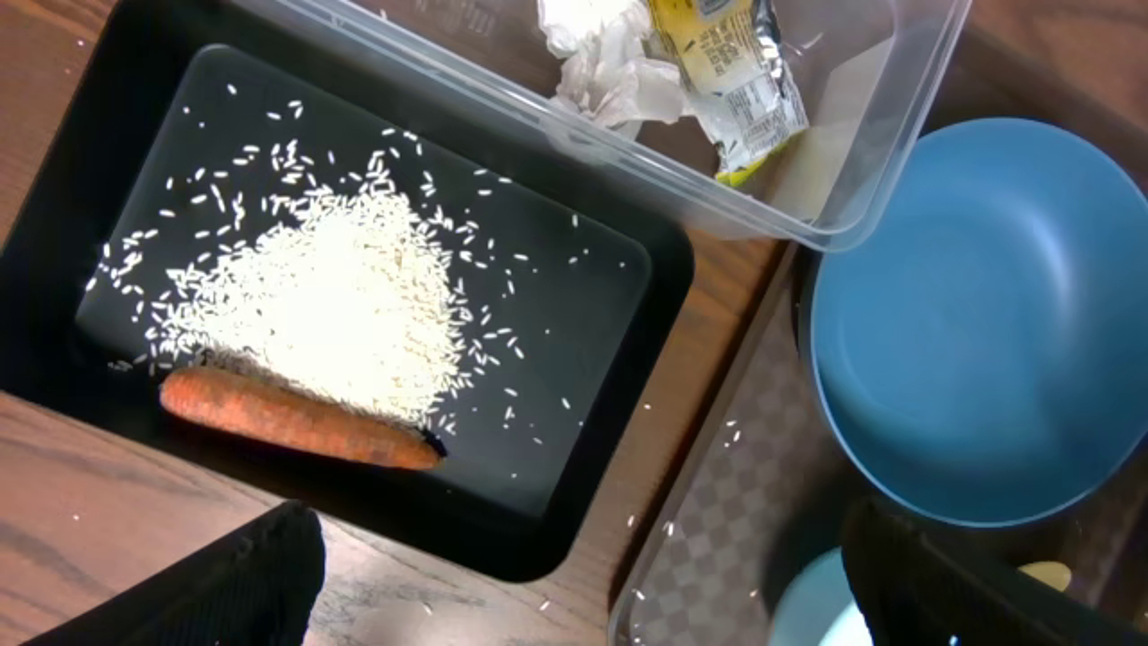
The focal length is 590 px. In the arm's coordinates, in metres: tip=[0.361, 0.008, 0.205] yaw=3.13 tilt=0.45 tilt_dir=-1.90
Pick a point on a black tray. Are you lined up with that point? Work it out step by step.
Black tray: pixel (492, 519)
Spot straight below the gripper: (514, 377)
Gap right in the picture ≈ -0.011 m
Gap up in the picture ≈ -0.074 m
Picture right, in the arm's axes = (cos(yaw), sin(yaw)) = (cos(3.13), sin(3.13)) = (-1.000, 0.012)
Picture up, in the arm's axes = (-sin(yaw), cos(yaw)) = (-0.012, -1.000)
Move = gap right × picture right + gap up × picture up = -0.011 × (-1.000, 0.012) + (-0.074) × (-0.012, -1.000) = (0.012, 0.074) m
Goal = tip + move = (0.361, 0.008) + (0.012, 0.074) = (0.373, 0.082) m
Distance to move = √(0.012² + 0.074²) = 0.075 m
Lined up (within 0.02 m)? 0.075 ≥ 0.02, so no
